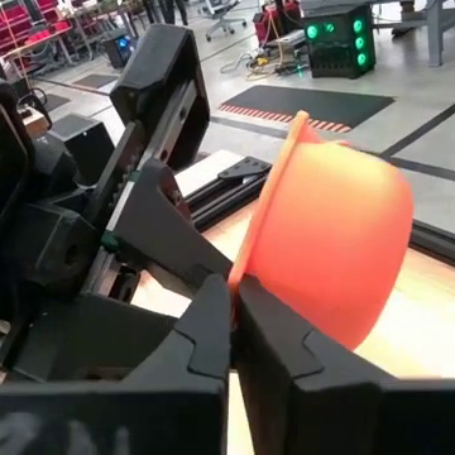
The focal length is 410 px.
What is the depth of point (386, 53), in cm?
340.5
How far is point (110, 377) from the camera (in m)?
0.12
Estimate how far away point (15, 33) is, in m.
5.28
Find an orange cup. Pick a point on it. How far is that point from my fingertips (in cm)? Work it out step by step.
Where the fingertips would meet: pixel (240, 296), depth: about 10.9 cm
Orange cup: pixel (322, 248), depth: about 10.7 cm
Ahead = object depth - fingertip depth = 10.7 - 10.9 = -0.2 cm
Right of the fingertips: about 2.1 cm
Down from the fingertips: about -1.3 cm
Total distance = sqrt(ahead^2 + right^2 + down^2) = sqrt((-0.2)^2 + 2.1^2 + (-1.3)^2) = 2.5 cm
